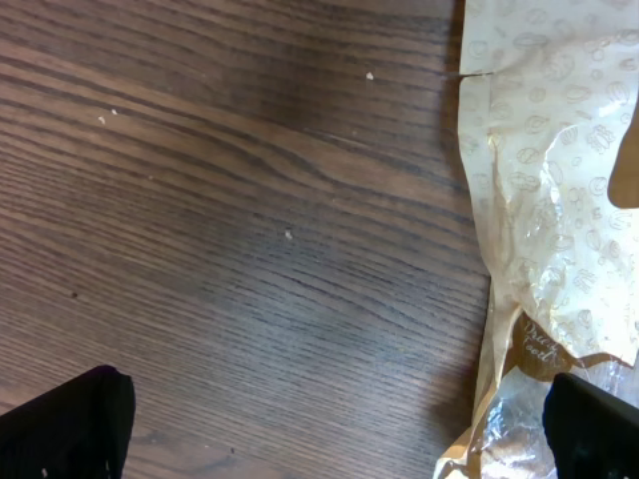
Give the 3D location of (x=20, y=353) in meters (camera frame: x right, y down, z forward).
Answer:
(-0.144, 0.055, 0.212)

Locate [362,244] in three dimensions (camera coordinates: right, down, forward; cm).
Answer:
(1.6, 0.2, 16.1)

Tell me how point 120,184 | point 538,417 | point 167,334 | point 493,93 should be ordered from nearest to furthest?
1. point 493,93
2. point 538,417
3. point 120,184
4. point 167,334

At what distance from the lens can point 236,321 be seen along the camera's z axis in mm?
183

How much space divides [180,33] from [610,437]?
0.159 m

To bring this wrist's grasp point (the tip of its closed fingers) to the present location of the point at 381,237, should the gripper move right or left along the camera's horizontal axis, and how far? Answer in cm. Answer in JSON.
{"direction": "right", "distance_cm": 2.0}

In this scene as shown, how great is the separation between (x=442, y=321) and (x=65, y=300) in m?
0.163

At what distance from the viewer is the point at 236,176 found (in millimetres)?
160

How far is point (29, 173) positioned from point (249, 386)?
0.126 metres

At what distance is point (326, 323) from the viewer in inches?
6.92

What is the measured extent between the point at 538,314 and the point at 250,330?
111mm

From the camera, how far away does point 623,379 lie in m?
0.131

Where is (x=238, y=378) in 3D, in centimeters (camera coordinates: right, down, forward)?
(-3.6, 6.2, 19.4)

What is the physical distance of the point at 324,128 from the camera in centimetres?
14.8

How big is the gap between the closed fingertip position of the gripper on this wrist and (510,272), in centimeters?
6.9

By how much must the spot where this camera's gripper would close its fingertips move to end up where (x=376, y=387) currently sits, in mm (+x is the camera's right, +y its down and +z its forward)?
(22, 29, 88)

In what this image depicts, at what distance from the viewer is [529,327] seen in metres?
0.133

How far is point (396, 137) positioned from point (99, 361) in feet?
0.555

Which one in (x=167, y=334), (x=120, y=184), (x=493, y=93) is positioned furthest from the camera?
(x=167, y=334)

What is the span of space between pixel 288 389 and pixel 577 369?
0.378ft

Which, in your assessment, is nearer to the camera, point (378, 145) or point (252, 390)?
point (378, 145)

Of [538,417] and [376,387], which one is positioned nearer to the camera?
[538,417]

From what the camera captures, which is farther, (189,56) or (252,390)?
(252,390)

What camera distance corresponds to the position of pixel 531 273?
0.124m

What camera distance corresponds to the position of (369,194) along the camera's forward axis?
6.04 inches

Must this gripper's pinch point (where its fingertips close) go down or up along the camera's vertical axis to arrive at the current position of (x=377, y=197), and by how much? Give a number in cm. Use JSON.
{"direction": "up", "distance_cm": 4.9}

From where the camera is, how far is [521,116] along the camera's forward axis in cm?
11.5
